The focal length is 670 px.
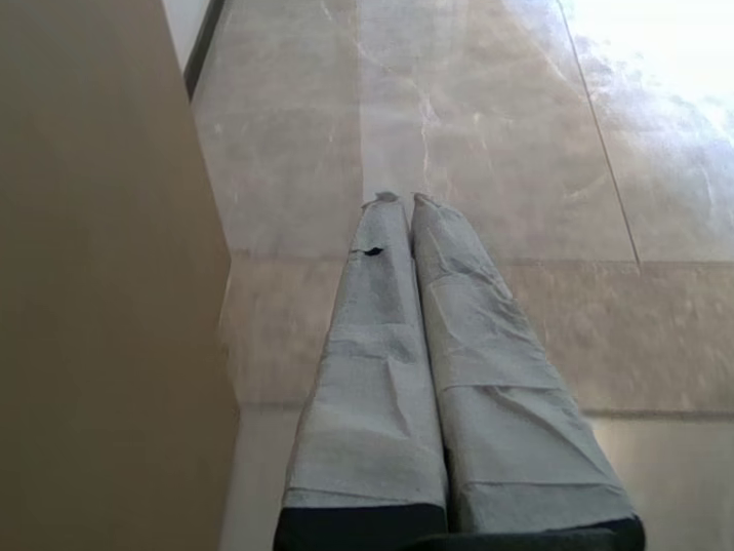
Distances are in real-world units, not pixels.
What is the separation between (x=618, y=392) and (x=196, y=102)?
3.002 feet

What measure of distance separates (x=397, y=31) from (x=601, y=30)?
43.4cm

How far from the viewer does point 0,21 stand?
12.78 inches

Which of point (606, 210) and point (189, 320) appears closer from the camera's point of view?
point (189, 320)

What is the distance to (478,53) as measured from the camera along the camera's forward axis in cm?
137.6

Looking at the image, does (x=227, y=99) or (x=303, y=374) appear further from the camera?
(x=227, y=99)

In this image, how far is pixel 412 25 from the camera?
1454 mm

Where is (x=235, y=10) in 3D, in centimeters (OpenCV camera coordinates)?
(-30.3, -60.7, 151.0)

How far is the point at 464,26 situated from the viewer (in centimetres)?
144.2

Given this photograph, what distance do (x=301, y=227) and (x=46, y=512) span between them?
728 mm

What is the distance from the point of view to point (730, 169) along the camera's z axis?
1135 millimetres

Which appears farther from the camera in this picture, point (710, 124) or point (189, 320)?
point (710, 124)

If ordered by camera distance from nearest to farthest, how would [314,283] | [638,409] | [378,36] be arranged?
[638,409], [314,283], [378,36]

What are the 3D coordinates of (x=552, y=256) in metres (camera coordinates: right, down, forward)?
(0.278, -0.030, 1.021)

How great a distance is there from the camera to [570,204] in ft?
3.57

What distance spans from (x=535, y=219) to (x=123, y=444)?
2.499ft

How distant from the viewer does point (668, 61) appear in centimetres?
134.5

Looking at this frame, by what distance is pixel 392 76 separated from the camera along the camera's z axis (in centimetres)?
132.9

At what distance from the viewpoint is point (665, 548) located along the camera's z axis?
0.75 metres

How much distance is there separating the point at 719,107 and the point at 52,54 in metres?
1.21

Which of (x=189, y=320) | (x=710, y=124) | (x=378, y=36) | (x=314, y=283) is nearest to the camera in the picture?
(x=189, y=320)

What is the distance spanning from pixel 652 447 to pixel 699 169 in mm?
542

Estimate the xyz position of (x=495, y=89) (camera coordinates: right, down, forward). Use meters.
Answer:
(0.247, -0.359, 1.290)
